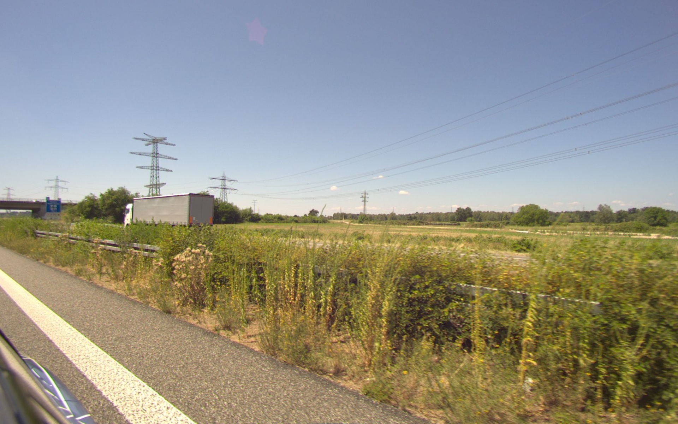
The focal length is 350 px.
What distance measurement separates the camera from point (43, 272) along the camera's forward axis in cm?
954

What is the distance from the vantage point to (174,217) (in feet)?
114

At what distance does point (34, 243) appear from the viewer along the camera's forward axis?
15892 millimetres

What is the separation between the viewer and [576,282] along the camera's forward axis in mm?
2622

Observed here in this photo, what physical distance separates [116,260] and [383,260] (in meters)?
9.27

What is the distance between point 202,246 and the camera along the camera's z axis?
6912 millimetres

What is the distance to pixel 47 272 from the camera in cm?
954

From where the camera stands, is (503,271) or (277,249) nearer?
(503,271)

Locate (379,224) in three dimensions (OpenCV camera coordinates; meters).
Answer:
(0.47, 0.14, 3.64)

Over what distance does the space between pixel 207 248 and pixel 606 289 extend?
6107 millimetres

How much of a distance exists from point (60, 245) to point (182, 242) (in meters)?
8.43

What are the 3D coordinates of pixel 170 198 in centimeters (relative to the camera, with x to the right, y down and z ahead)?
(-1653, -120, 3553)

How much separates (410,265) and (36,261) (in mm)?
13101

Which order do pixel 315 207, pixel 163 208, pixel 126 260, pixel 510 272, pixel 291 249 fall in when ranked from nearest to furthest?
pixel 510 272
pixel 315 207
pixel 291 249
pixel 126 260
pixel 163 208

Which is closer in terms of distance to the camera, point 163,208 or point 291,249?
point 291,249

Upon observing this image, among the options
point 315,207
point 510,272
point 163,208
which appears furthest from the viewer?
point 163,208

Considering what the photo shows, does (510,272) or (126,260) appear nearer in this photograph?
(510,272)

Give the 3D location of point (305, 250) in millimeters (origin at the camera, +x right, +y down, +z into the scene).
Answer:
(-493, 666, 6076)

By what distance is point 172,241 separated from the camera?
23.8 feet

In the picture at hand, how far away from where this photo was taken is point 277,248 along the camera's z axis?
240 inches

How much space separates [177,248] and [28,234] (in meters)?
16.6

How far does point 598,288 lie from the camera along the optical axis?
282 cm

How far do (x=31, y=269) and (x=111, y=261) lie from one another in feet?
8.30
